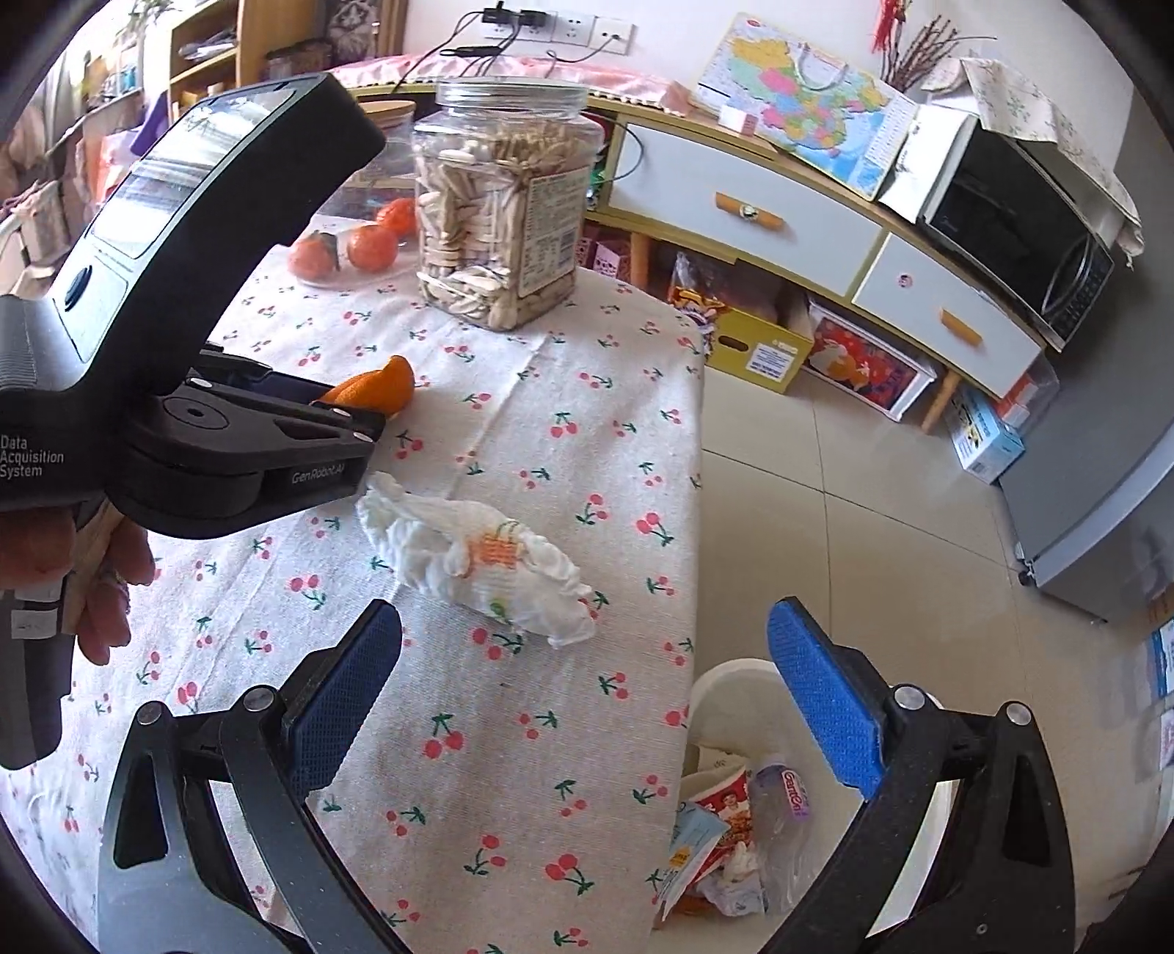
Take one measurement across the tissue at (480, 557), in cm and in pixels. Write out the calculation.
Physical span ≈ 3.6 cm
Endpoints: (461, 605), (500, 510)
Span in the image = √((500 − 461)² + (605 − 510)²) = 103 px
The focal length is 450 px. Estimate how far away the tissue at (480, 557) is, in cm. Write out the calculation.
Distance = focal length × physical span ÷ span in the image = 450 × 3.6 ÷ 103 = 15.7 cm
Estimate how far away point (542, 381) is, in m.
0.238
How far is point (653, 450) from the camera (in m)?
0.233
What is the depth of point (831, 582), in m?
0.579
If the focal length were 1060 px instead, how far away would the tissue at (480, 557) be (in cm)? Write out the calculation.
Distance = focal length × physical span ÷ span in the image = 1060 × 3.6 ÷ 103 = 37.0 cm
